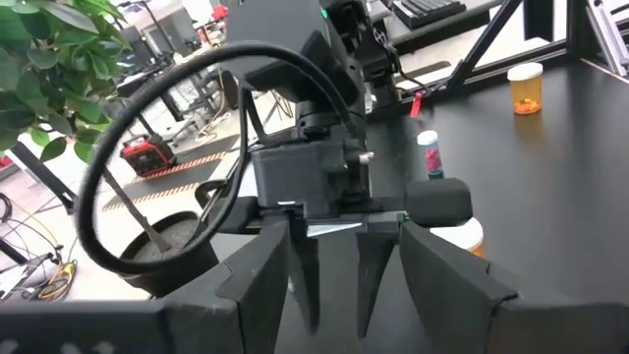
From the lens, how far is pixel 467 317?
2.64 inches

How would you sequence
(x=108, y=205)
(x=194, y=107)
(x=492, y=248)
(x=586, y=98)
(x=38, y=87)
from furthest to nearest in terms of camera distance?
(x=194, y=107), (x=108, y=205), (x=586, y=98), (x=492, y=248), (x=38, y=87)

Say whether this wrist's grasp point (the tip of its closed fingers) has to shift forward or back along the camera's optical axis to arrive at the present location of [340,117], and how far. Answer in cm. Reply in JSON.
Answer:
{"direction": "forward", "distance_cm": 10.8}

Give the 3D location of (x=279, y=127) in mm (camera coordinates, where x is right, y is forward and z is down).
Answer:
(-99, 841, -139)

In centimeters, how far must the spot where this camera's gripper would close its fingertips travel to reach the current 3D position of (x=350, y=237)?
32.9

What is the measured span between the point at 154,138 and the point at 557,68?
3.689 m

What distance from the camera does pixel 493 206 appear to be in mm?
381

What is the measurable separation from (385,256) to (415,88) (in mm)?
575

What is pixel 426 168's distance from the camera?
0.488 meters

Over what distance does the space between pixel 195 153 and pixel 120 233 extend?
1.230 metres

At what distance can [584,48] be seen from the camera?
1.827 ft

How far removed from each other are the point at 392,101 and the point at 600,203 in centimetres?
42.7

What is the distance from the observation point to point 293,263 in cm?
23.1

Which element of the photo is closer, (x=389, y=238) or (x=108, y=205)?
(x=389, y=238)

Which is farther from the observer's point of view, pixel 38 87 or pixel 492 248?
pixel 492 248

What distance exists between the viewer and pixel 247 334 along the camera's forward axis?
0.064 m

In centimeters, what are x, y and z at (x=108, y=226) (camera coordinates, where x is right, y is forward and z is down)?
(-192.5, 291.2, 43.1)

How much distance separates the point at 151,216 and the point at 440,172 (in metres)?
2.787

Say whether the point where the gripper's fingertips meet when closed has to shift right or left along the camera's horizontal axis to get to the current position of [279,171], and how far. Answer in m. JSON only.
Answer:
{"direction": "left", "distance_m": 0.032}

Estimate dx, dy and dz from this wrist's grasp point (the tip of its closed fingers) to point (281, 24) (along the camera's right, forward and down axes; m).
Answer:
(-0.029, 0.061, -0.103)

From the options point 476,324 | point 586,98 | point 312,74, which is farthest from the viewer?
point 586,98

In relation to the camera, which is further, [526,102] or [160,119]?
[160,119]

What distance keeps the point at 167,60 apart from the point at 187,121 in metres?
0.769

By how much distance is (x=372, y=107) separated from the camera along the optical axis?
2.312 ft

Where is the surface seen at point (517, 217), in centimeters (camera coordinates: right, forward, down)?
(22.4, 35.4, 4.2)

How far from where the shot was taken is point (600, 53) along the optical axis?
1.777 feet

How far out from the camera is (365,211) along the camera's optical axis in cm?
22.1
